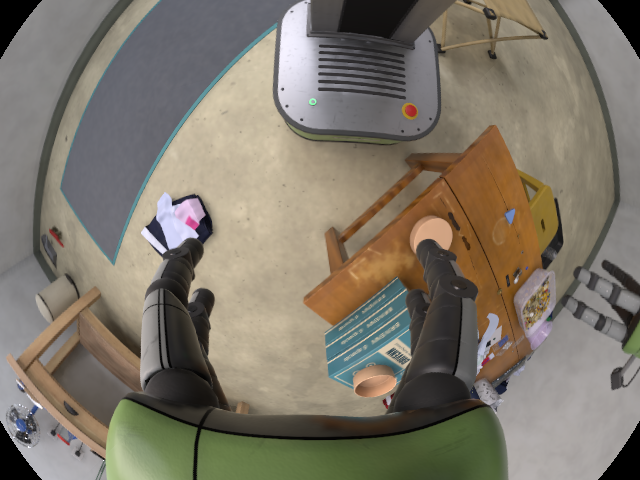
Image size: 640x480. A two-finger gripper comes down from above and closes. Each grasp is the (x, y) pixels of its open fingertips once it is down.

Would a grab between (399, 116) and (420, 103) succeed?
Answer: Yes

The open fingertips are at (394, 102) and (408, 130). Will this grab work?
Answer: No

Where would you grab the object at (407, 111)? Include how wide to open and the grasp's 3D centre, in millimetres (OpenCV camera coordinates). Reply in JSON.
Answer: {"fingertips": [[405, 101], [416, 120]], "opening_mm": 57, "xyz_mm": [238, -338, 478]}

